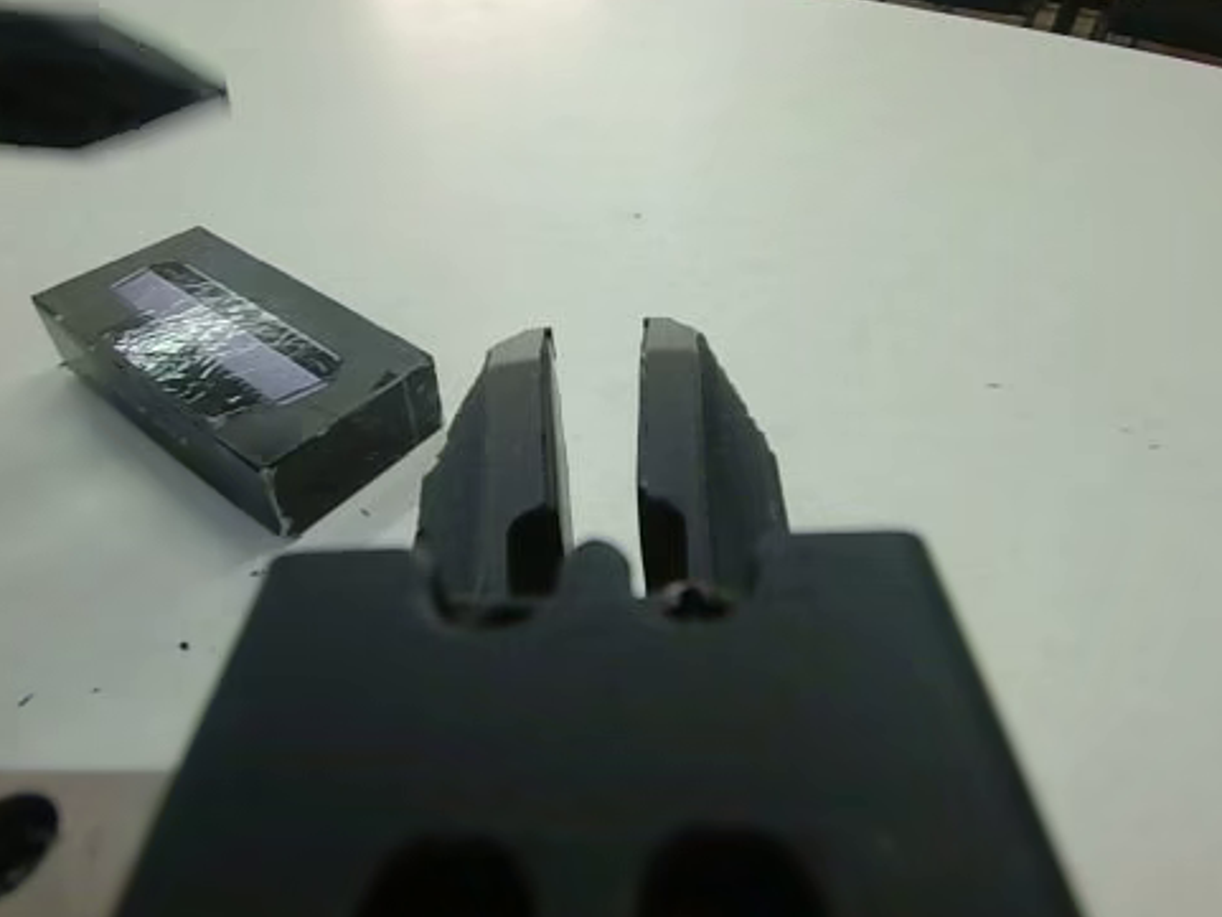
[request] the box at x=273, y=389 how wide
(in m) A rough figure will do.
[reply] 0.06 meters
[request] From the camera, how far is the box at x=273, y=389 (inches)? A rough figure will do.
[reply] 8 inches
